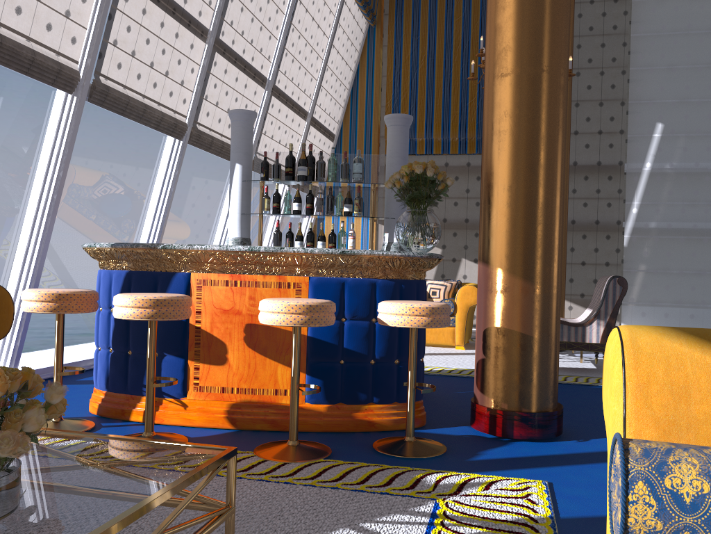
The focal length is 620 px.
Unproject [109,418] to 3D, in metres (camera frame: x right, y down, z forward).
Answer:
(-1.58, 0.88, 3.75)

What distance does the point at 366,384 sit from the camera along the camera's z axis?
362 cm

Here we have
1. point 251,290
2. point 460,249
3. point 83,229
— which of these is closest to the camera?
point 251,290

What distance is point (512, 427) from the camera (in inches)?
138

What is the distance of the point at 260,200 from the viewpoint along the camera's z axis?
482cm

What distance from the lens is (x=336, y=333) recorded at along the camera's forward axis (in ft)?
11.8

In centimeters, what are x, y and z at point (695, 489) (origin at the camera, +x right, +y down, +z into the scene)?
(55, 36, 104)

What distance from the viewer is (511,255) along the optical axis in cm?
354

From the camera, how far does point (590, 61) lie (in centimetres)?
948

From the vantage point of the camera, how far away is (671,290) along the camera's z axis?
9.06 meters

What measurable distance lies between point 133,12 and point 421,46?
594 centimetres

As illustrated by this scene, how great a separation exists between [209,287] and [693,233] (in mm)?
7855

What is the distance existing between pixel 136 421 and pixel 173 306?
38.7 inches

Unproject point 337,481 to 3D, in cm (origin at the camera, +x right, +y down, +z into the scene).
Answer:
(-14, 92, 273)

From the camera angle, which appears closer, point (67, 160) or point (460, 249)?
point (67, 160)

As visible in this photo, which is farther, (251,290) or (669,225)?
(669,225)

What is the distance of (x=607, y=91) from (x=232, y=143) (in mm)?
6766

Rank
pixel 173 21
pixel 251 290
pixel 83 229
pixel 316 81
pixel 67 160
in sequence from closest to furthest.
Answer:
pixel 251 290
pixel 67 160
pixel 173 21
pixel 316 81
pixel 83 229

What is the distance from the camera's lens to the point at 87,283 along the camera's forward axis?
996 inches

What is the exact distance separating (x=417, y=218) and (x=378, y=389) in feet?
3.39

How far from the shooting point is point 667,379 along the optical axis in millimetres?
1251

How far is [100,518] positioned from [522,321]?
239 cm

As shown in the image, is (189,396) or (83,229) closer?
(189,396)
